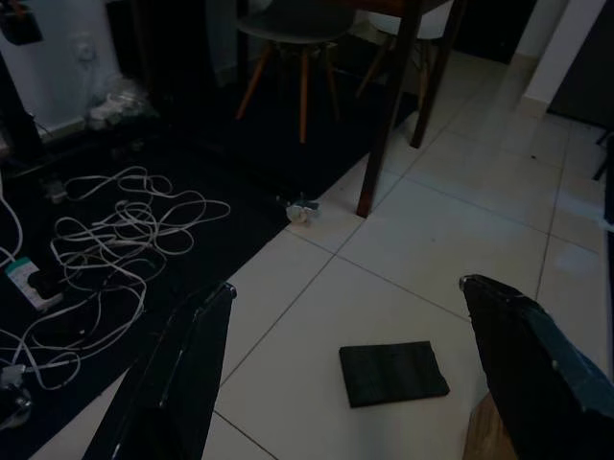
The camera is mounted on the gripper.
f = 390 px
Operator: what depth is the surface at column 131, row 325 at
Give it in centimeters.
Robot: approx. 90.7 centimeters
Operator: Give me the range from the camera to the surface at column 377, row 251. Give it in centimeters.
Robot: approx. 115.5 centimeters
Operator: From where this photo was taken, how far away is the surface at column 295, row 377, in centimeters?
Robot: approx. 86.1 centimeters
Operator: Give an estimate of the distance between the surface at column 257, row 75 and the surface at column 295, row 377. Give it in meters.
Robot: approx. 1.136 meters
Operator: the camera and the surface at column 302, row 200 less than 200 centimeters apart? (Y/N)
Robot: Y
